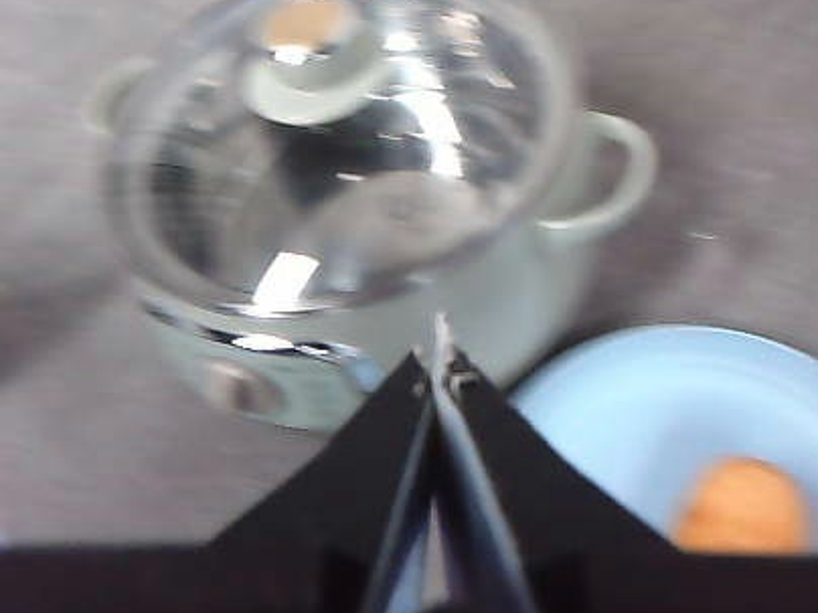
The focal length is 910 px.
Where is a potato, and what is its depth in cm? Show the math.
Location: (744, 504)
Edges: (683, 504), (811, 508)
Apparent span = sqrt((811 - 683)**2 + (508 - 504)**2) = 128 px
Physical span ~ 5.1 cm
Depth = focal length * physical span / apparent span = 910 * 5.1 / 128 = 36.3 cm
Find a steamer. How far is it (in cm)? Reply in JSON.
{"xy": [363, 201], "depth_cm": 55.8}
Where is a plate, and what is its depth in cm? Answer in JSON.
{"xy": [644, 411], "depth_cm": 45.5}
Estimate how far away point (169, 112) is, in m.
0.488
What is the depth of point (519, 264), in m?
0.407
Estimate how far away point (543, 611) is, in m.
0.070
